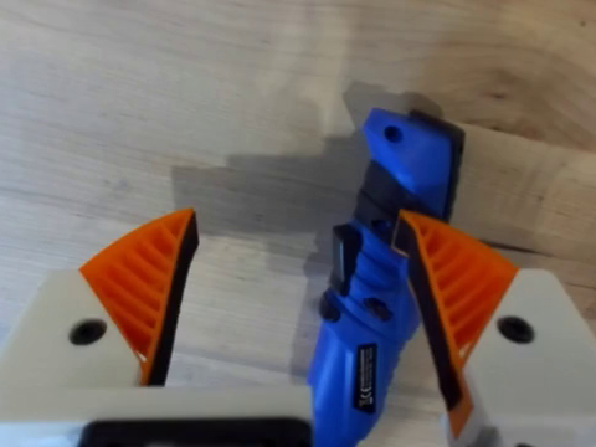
For this image, determine the depth of pixel (291,258).
=> 9.7 inches
Compute the norm of the vector from pixel (124,137) to pixel (30,245).
=> 3.5 inches
Which sits in front relative to the camera, pixel (379,391) or pixel (30,245)?
=> pixel (379,391)
From this vantage point, how far off is pixel (162,430)?
=> 3.5 inches
Please tell me the depth of pixel (468,258) as seen from the camera.
=> 5.8 inches
